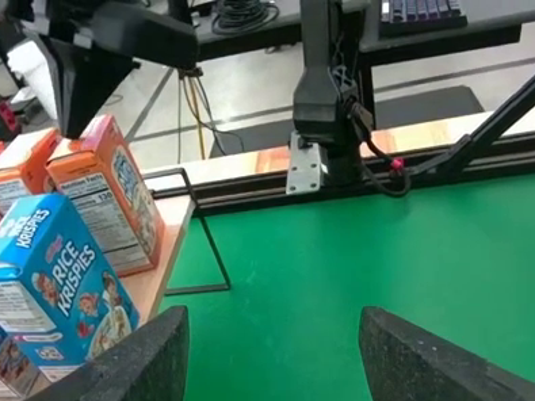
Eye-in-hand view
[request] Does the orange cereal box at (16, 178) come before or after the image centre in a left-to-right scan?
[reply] Before.
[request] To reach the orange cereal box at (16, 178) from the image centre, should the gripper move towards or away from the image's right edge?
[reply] Away from.
